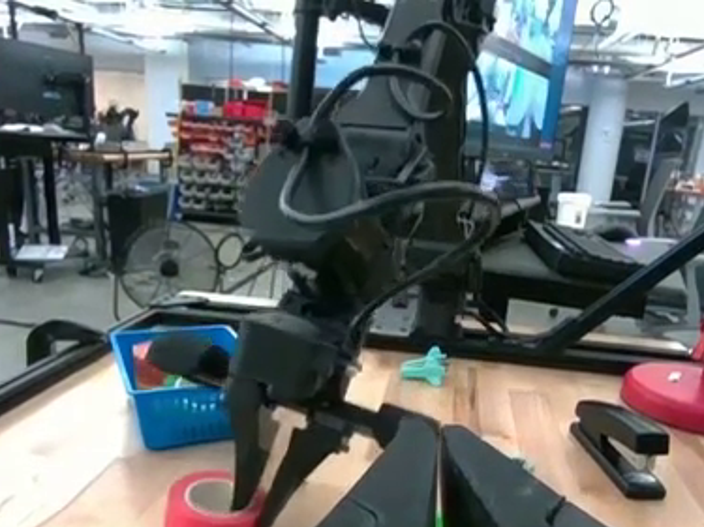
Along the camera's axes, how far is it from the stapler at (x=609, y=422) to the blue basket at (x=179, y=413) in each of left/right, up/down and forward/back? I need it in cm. 33.3 centimeters left, then 1.2 centimeters up, then 3.9 centimeters back
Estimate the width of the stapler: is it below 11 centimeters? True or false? true
